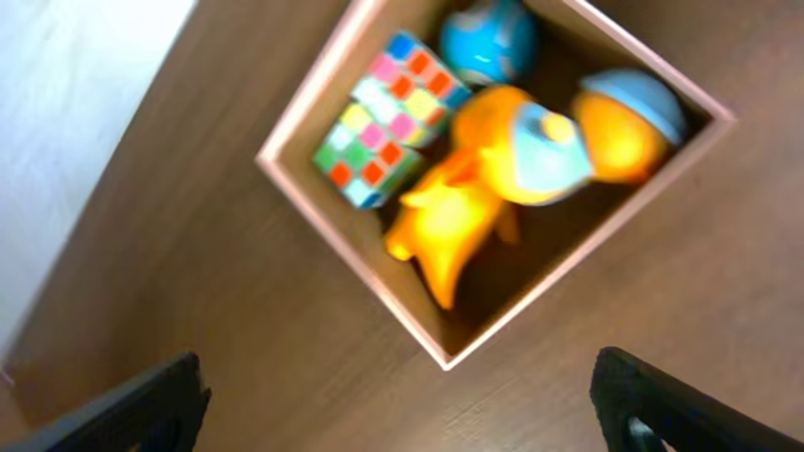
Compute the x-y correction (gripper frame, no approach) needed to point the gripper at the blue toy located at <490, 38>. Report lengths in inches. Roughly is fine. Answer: 2 to the right / 3 up
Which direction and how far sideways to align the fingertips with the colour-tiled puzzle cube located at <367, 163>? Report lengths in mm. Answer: 25 to the left
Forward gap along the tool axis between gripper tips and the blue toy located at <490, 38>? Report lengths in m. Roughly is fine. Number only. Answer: 0.21
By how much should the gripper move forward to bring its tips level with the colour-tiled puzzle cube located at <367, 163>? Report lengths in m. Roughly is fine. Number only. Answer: 0.22
